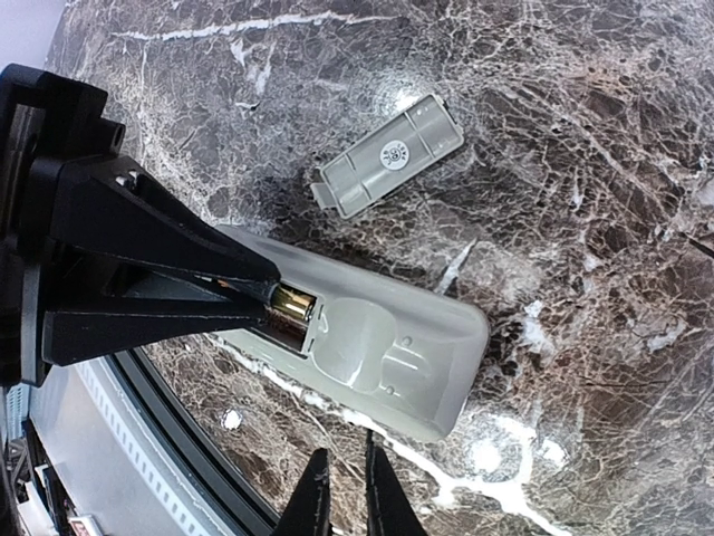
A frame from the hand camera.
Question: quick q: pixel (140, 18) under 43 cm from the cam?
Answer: yes

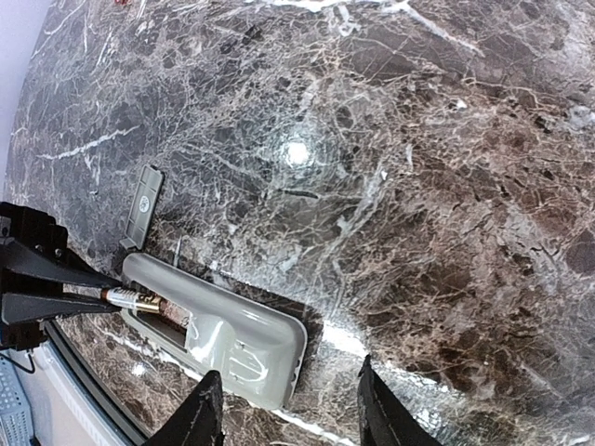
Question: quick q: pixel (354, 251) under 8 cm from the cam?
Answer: no

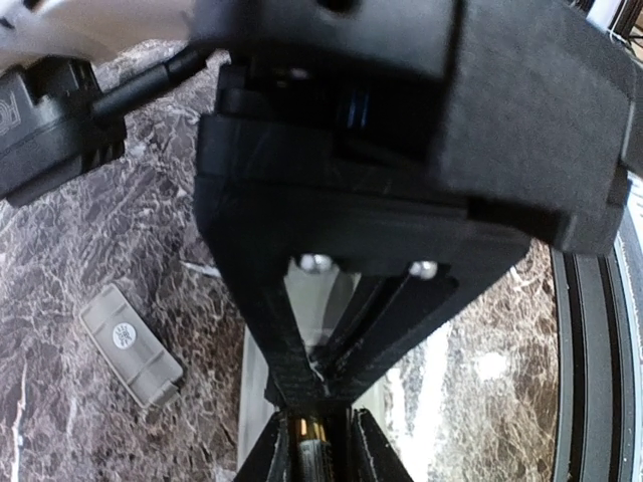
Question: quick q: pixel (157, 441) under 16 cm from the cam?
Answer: yes

